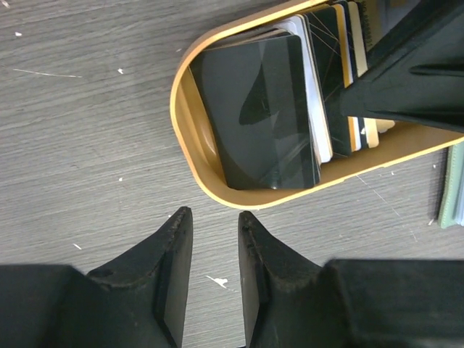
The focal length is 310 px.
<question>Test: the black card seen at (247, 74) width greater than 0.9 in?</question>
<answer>Yes.</answer>
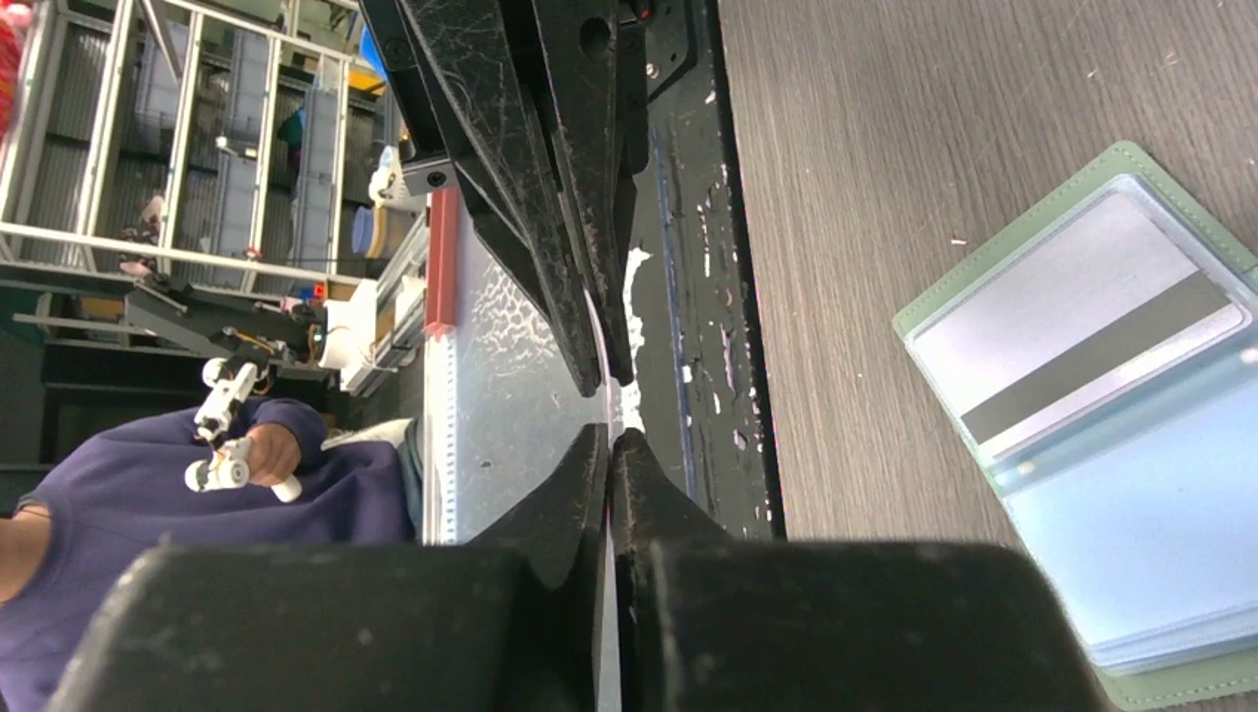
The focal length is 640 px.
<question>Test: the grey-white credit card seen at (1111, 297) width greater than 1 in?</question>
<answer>Yes.</answer>
